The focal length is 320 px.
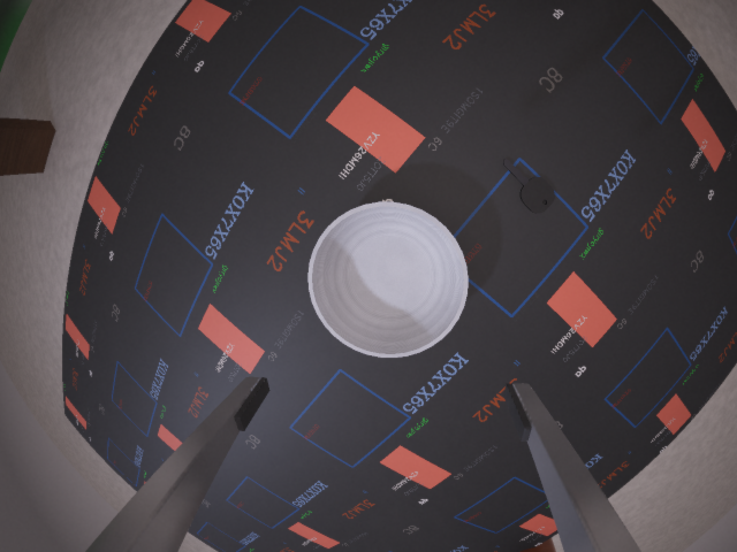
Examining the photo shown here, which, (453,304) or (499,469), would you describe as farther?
(499,469)

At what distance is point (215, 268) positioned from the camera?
10.57 inches

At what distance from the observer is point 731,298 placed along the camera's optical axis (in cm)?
18.8

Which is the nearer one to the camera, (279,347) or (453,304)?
(453,304)

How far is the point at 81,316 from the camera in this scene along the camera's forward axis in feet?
1.079

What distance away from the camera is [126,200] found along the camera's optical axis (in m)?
0.272

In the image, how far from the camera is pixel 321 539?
351 mm

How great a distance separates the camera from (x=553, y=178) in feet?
0.678

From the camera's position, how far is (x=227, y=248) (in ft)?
0.860

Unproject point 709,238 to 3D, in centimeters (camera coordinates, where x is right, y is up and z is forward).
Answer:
(32.8, 3.8, 18.4)

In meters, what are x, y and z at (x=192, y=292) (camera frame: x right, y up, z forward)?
(-0.169, -0.016, 0.279)

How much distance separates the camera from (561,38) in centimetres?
17.6

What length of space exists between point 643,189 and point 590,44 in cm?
13.3

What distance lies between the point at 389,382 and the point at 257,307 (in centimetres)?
13.1

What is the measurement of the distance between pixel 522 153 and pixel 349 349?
8.15 inches

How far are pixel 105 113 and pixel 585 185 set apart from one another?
1933mm

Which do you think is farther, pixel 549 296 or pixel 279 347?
pixel 279 347
